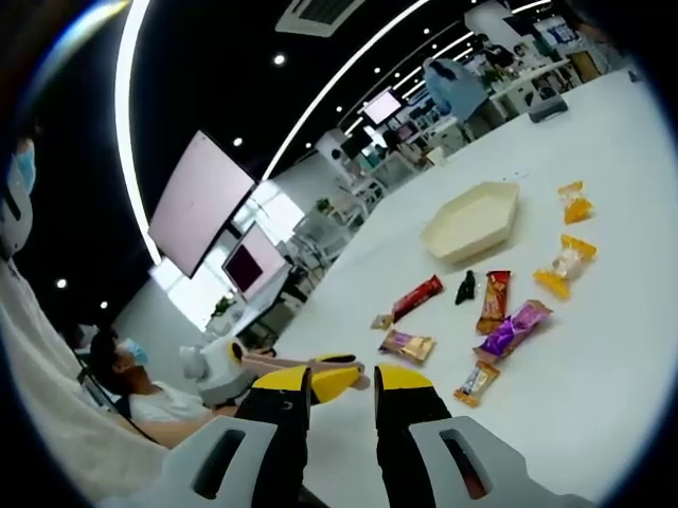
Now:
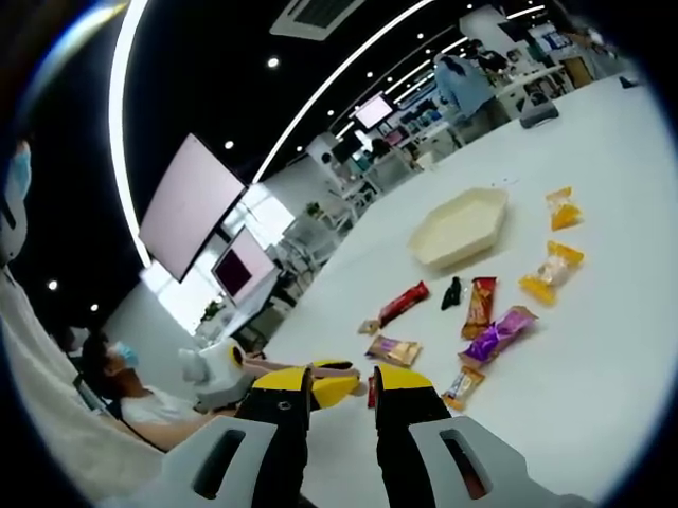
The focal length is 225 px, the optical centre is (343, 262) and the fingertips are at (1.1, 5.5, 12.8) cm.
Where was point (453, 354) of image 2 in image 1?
[468, 348]
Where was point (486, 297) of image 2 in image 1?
[501, 291]
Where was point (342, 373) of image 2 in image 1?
[344, 366]
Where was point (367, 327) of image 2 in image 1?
[380, 322]
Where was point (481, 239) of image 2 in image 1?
[494, 233]
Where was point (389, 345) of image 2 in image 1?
[402, 340]
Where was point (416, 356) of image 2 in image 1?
[430, 351]
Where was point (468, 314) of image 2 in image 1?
[483, 308]
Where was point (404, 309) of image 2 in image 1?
[417, 303]
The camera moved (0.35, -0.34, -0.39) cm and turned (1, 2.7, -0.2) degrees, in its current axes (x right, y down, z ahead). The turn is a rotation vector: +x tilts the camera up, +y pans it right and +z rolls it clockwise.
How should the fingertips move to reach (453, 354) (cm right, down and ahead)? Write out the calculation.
Match in image 1: (468, 348)
Lens distortion: too large to triangulate
Depth ≈ 20.7 cm
Right of the camera ≈ 11.9 cm
Down from the camera ≈ 9.9 cm
Offset = (right, down, depth) − fingertips = (11.9, 9.9, 20.7) − (1.1, 5.5, 12.8) = (10.8, 4.4, 7.9) cm
Between the fingers? no
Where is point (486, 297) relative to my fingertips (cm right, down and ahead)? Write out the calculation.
Match in image 1: (501, 291)
Lens distortion: too large to triangulate
Depth ≈ 21.3 cm
Right of the camera ≈ 16.1 cm
Down from the camera ≈ 4.0 cm
Offset = (right, down, depth) − fingertips = (16.1, 4.0, 21.3) − (1.1, 5.5, 12.8) = (15.0, -1.5, 8.5) cm
Between the fingers? no
